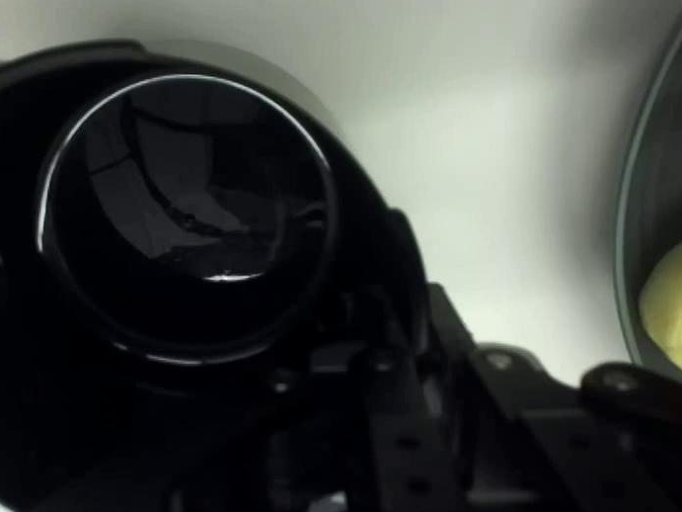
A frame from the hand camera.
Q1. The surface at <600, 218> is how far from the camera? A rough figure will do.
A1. 0.25 metres

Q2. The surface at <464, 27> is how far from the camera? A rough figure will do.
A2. 0.22 metres

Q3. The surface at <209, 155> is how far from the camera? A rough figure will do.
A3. 0.20 metres

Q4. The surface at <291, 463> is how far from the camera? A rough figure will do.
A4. 0.12 metres

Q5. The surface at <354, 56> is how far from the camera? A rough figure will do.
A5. 0.22 metres

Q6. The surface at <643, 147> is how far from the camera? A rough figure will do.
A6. 0.22 metres

